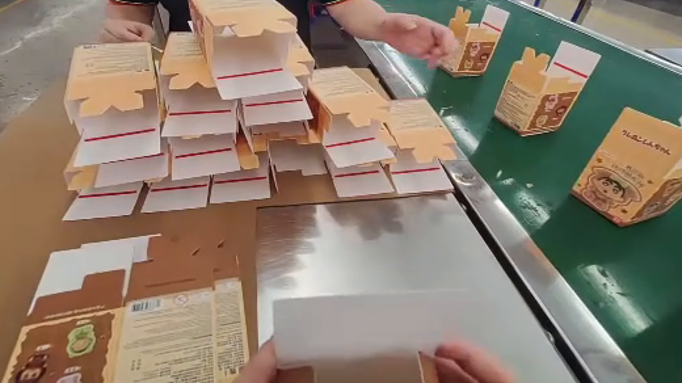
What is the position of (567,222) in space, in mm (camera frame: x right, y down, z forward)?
(303, 49, 582)

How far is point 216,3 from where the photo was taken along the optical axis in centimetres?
32.4

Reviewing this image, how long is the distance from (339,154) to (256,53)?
0.18 metres

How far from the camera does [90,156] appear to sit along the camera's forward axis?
0.36 m

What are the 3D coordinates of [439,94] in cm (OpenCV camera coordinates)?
(19.8, -25.4, 79.0)

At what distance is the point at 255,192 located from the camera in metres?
0.50

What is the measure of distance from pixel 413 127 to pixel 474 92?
0.38 m

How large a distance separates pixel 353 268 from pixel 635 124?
345mm

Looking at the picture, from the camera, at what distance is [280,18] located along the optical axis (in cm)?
30.0

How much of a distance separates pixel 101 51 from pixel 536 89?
0.56m

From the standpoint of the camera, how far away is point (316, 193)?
514 mm

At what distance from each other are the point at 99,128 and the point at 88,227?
0.470 feet

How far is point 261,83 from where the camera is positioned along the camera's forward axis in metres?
0.35

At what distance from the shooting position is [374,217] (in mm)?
498

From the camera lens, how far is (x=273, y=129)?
50.7cm

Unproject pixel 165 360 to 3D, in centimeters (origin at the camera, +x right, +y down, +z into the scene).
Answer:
(-12.8, 15.5, 34.1)

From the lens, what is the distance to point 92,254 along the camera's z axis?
40.1 centimetres
